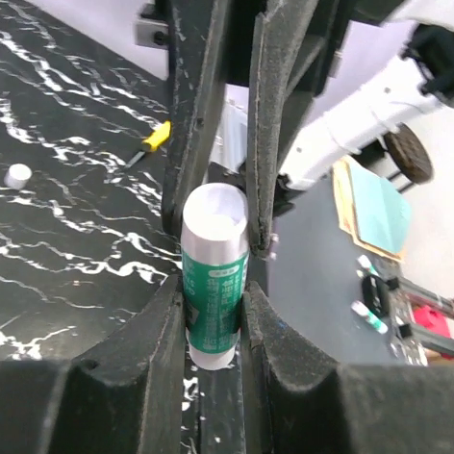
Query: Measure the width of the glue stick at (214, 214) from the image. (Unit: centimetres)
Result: 1.8 cm
